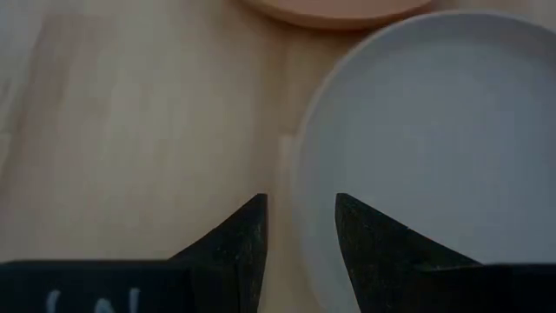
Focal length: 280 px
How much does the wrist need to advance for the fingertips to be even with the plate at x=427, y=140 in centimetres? 5.4
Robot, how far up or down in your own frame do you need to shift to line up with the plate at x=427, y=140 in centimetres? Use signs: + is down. -1.2
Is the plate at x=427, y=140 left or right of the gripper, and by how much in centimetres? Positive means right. 7.2
